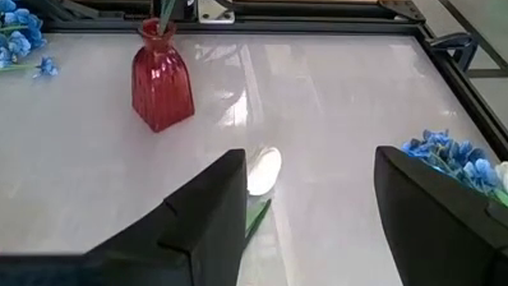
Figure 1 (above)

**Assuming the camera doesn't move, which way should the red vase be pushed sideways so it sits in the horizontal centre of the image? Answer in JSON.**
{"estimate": "right"}

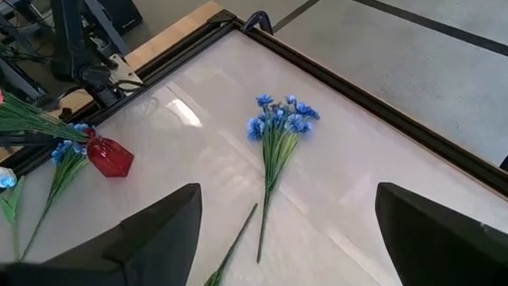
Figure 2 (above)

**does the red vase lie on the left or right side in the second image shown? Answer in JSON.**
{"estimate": "left"}

